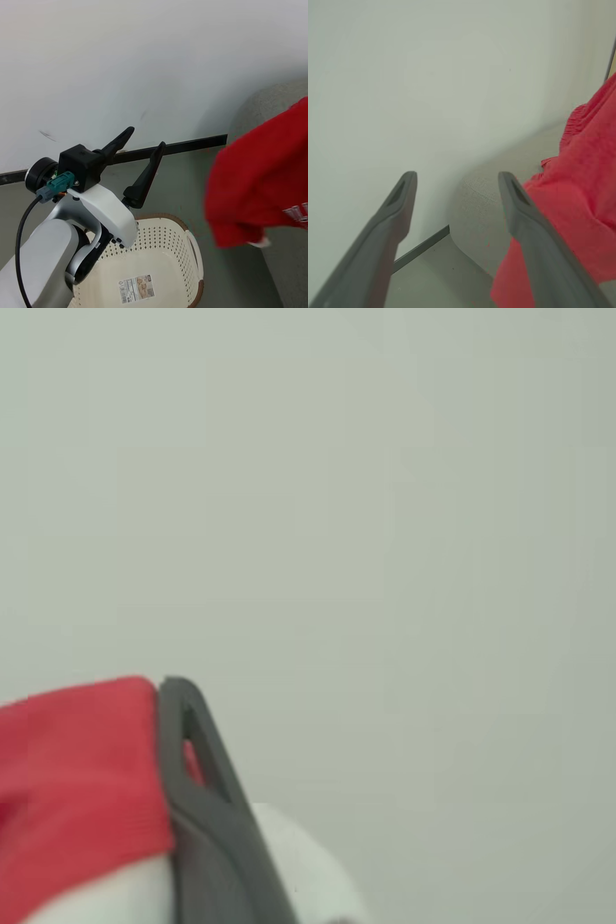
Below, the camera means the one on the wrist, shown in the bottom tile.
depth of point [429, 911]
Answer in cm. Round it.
The camera is 54 centimeters from point [429, 911].
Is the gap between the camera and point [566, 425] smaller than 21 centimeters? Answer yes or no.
No.
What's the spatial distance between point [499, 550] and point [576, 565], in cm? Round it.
Around 5 centimeters.
